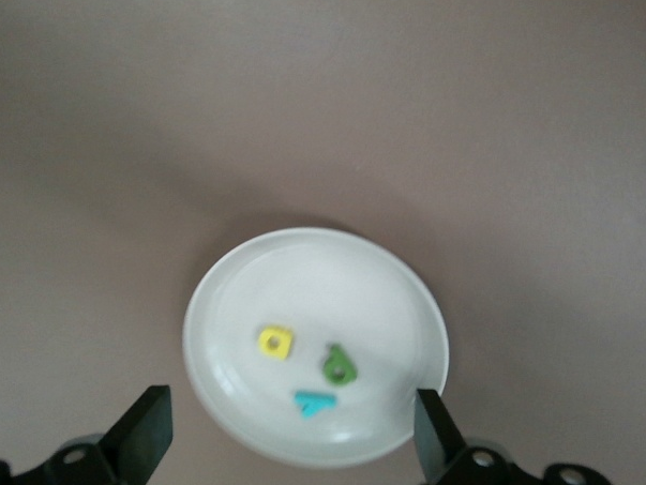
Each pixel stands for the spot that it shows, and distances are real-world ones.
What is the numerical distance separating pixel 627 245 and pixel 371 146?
0.19 meters

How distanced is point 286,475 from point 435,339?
7.78 inches

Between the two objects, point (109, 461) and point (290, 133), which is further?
point (290, 133)

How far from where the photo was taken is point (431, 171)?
0.939 ft

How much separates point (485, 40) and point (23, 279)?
16.02 inches

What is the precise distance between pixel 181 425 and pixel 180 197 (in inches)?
8.31

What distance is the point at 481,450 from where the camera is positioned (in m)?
0.11

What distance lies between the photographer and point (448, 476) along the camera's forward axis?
0.321 ft

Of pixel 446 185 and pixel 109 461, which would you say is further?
pixel 446 185

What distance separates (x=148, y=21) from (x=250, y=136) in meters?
0.10

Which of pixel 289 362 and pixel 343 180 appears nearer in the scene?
pixel 343 180

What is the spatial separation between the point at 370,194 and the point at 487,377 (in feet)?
0.56

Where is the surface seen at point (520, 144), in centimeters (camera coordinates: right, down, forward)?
(13.1, -6.6, 27.4)

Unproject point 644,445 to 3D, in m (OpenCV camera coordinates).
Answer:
(0.252, 0.160, 0.320)

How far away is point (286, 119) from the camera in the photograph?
0.29m

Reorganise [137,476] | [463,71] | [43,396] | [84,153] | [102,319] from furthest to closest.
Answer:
[43,396] > [102,319] > [84,153] > [463,71] > [137,476]

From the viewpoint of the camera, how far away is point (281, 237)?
0.29 meters

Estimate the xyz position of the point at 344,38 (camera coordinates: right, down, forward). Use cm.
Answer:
(1.4, -13.4, 27.1)

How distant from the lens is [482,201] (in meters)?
0.29

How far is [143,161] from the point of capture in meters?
0.31

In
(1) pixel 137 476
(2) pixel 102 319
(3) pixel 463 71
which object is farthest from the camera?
(2) pixel 102 319

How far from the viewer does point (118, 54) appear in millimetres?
293

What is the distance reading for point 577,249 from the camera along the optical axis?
0.29 meters
